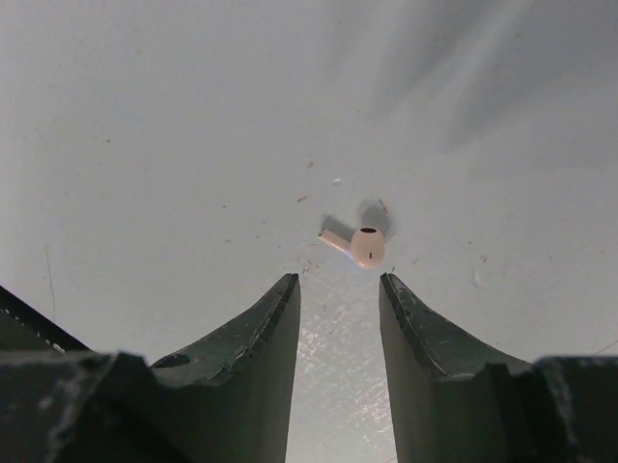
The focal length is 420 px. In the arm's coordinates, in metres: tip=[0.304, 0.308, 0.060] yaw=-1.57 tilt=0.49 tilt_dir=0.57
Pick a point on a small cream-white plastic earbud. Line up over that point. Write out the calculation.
Small cream-white plastic earbud: at (362, 248)
Going straight down, the gripper lands at: (365, 233)
Offset right in the image: about 0.000 m
Offset up in the image: about -0.006 m
Image right, in the arm's axes = (cos(yaw), sin(yaw)) = (cos(-1.57), sin(-1.57)) = (0.001, -1.000)
Image up, in the arm's axes = (-sin(yaw), cos(yaw)) = (1.000, 0.001)
Move = offset right * image right + offset up * image up = 0.000 * (0.001, -1.000) + (-0.006) * (1.000, 0.001) = (-0.006, 0.000) m
New position = tip + move = (0.304, 0.308) + (-0.006, 0.000) = (0.298, 0.308) m
Length of the move = sqrt((-0.006)^2 + 0.000^2) = 0.006 m
Already lined up (within 0.02 m)? 0.006 < 0.02, so yes
